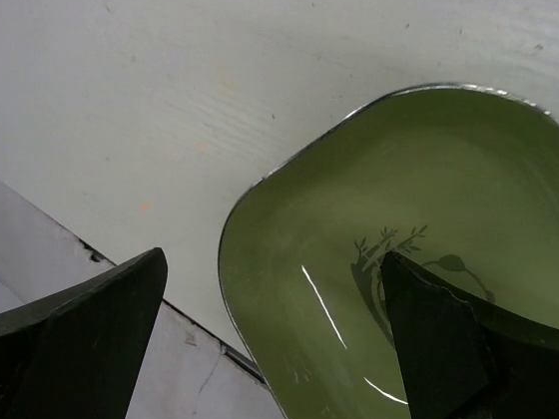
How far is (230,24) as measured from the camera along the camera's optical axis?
18.2 cm

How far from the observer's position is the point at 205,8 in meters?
0.186

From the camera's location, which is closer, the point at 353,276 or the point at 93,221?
the point at 353,276

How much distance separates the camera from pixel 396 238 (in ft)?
0.525

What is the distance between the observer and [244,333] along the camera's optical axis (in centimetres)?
17.2

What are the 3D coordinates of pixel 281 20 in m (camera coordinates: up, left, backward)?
(0.081, -0.001, -0.168)

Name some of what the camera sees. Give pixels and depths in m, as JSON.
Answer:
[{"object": "green plate", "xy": [449, 191], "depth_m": 0.144}]

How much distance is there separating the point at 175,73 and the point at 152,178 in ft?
0.203

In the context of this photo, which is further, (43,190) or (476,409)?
(43,190)

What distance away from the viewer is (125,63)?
222 millimetres

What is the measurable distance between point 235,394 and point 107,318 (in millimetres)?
155

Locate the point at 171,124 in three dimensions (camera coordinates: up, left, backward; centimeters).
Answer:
(4.6, 5.9, -21.4)

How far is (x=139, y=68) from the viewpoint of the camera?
0.217 meters

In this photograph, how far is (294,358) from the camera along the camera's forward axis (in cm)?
18.0

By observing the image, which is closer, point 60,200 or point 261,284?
point 261,284

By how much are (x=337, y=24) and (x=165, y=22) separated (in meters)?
0.095

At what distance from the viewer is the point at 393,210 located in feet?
0.518

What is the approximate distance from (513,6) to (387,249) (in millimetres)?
97
